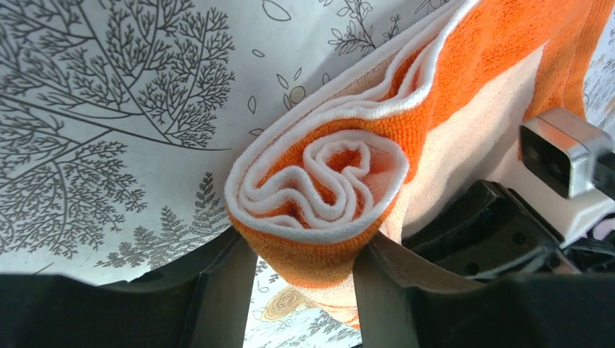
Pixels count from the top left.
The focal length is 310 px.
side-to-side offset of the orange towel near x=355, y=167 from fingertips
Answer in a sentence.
The lateral shift required before the jaws line up with the orange towel near x=355, y=167 is 2.1 centimeters right.

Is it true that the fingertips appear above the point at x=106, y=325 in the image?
Yes.

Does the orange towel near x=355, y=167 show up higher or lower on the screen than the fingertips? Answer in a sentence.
The orange towel near x=355, y=167 is higher in the photo.

